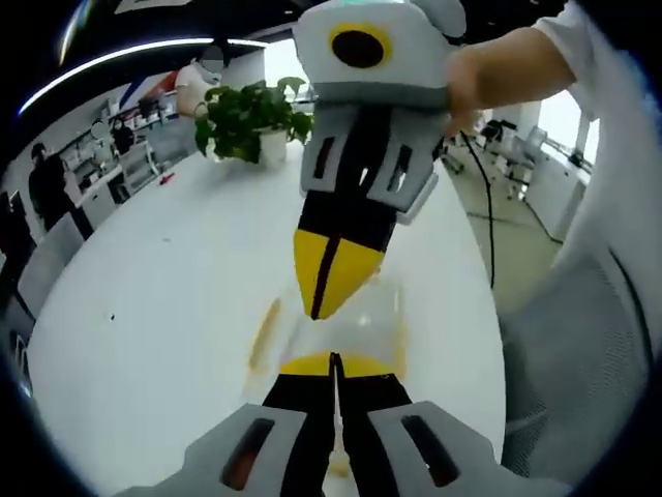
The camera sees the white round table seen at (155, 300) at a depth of 26 centimeters.
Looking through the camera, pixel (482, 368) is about 18 centimeters away.
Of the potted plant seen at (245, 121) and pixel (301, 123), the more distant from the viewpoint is pixel (301, 123).
